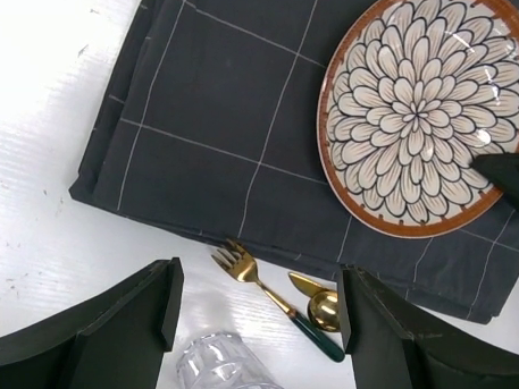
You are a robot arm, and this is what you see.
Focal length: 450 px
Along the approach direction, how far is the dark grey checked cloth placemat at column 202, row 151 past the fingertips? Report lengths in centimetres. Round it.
17 centimetres
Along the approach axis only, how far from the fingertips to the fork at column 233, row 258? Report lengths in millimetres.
130 millimetres
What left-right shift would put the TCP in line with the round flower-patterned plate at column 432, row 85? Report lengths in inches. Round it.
5 inches to the right
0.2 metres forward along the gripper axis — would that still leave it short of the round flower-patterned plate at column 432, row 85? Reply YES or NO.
YES
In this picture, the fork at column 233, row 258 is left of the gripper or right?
Left
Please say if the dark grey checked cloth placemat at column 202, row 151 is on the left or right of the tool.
Left
